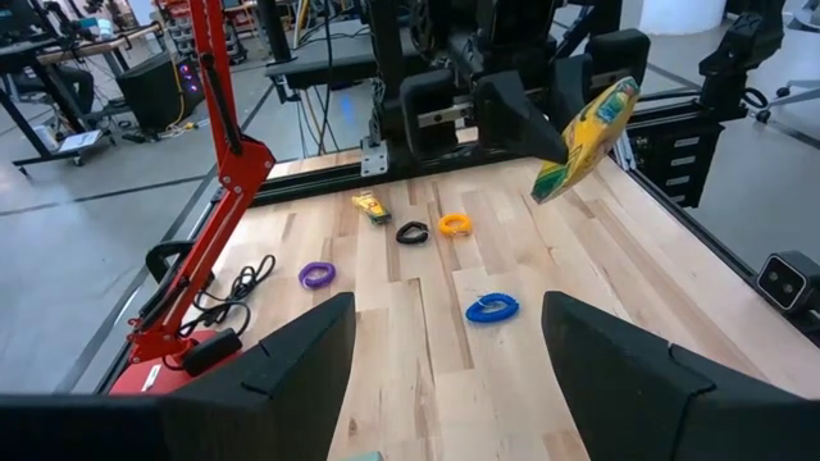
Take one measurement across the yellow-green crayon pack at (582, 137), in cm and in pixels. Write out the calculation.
Actual size ≈ 2.7 cm
Opposite edges: (569, 125), (603, 156)
Size in the image = √((603 − 569)² + (156 − 125)²) = 46 px
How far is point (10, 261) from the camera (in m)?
2.736
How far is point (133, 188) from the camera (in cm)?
337.7
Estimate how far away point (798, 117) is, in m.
2.512
